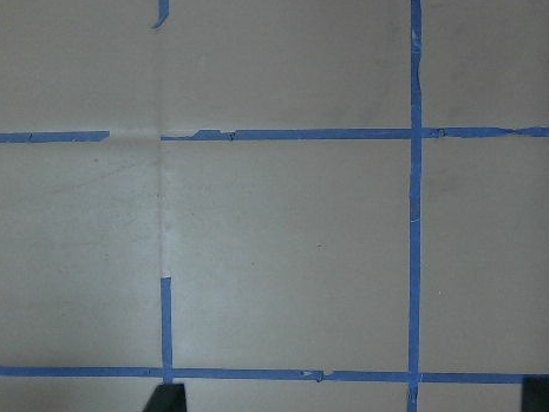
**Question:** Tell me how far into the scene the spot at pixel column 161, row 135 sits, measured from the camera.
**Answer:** 550 millimetres.

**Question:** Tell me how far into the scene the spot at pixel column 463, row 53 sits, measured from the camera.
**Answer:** 509 millimetres.

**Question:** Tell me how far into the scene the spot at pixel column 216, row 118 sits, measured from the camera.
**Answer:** 542 millimetres.

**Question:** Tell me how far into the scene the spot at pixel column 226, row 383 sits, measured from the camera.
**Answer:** 561 millimetres.

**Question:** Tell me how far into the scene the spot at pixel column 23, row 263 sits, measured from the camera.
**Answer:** 577 millimetres.

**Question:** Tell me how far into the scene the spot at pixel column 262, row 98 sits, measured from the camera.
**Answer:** 535 millimetres.

